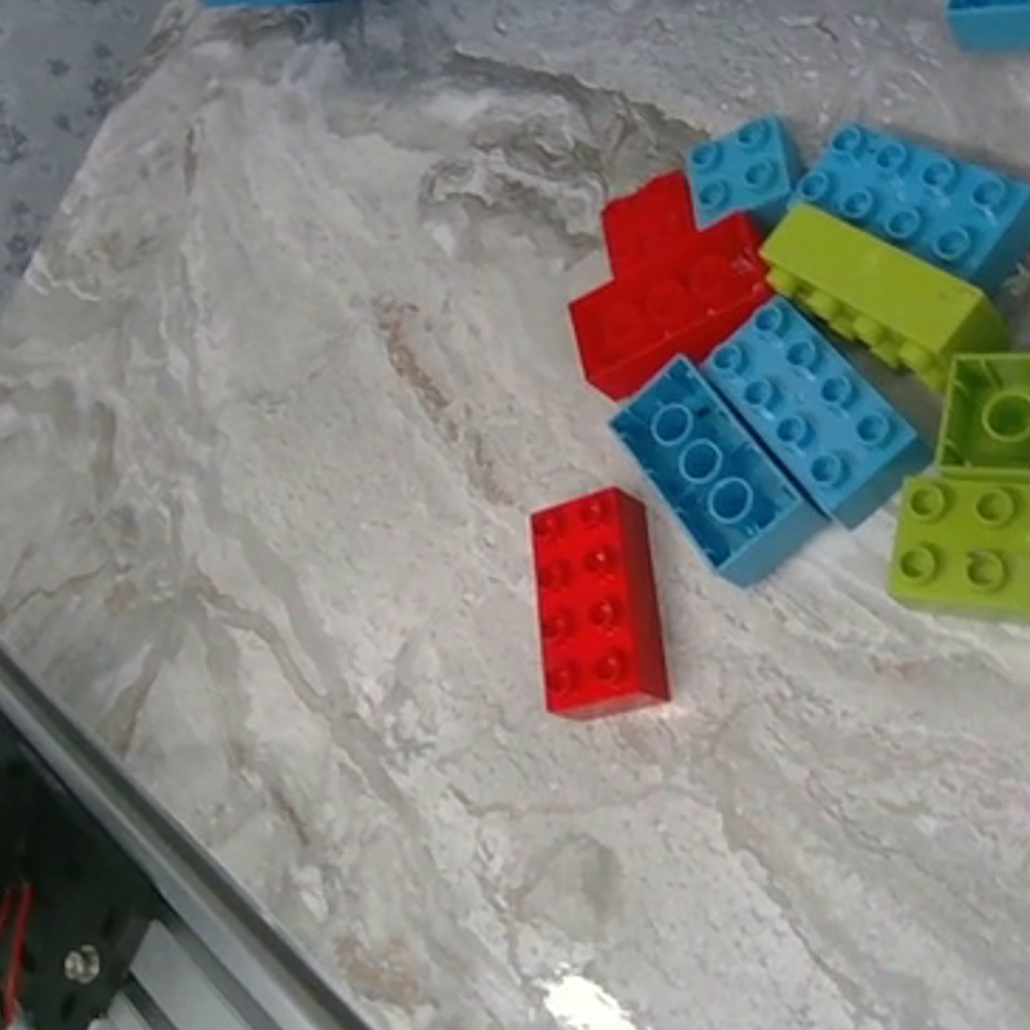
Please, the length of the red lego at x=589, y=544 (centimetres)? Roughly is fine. approximately 7 cm
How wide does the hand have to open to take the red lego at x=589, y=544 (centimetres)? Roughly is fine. approximately 4 cm
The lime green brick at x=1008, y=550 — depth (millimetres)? approximately 263 mm
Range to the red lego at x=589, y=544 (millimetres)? approximately 335 mm
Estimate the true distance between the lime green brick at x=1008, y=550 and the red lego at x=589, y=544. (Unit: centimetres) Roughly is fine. approximately 12 cm
